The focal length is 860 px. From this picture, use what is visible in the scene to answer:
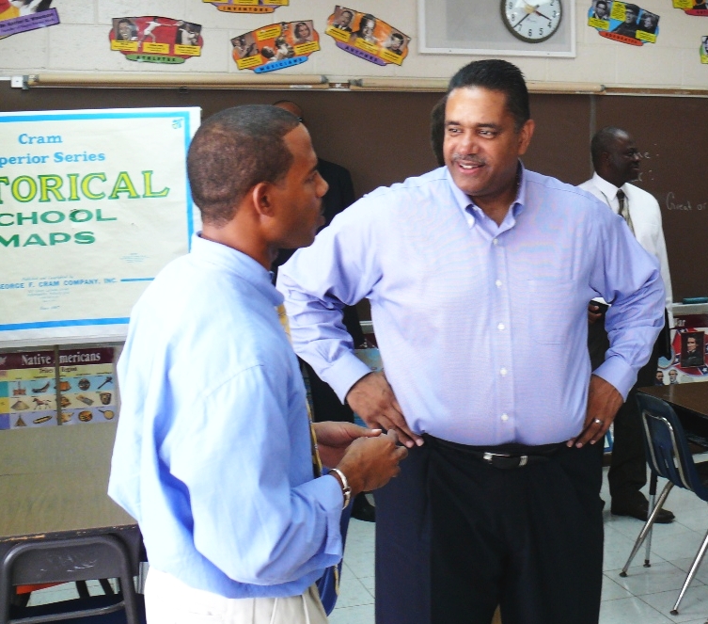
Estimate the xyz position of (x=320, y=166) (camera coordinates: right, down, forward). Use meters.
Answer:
(-0.17, -0.72, 4.25)

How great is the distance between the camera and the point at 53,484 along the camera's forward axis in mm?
2322

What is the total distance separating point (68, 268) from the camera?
3.76m

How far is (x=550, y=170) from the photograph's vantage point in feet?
15.5

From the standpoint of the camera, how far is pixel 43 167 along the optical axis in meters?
3.70

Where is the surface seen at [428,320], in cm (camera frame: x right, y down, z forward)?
(16, 2, 184)

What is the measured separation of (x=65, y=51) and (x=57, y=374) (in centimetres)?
152

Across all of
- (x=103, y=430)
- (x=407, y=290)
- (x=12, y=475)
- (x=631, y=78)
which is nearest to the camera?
(x=407, y=290)

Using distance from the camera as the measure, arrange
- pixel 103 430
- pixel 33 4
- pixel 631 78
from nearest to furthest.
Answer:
pixel 103 430 → pixel 33 4 → pixel 631 78

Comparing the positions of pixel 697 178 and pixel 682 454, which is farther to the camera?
pixel 697 178

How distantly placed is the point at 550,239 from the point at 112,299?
95.3 inches

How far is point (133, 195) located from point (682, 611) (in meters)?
2.79

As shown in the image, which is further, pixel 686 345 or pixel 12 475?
pixel 686 345

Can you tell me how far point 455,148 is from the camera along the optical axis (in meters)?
1.86

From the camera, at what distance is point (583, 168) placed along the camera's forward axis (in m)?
4.76

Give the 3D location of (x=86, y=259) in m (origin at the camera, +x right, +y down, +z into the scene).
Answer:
(-1.17, -0.23, 3.77)

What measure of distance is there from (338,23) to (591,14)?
1.47 metres

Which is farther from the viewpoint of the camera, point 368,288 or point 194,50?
point 194,50

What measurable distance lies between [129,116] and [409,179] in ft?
6.86

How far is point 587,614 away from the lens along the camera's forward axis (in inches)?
74.9

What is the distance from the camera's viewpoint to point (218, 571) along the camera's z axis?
1190 mm

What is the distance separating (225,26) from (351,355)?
108 inches

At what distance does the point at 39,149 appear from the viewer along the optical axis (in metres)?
3.69
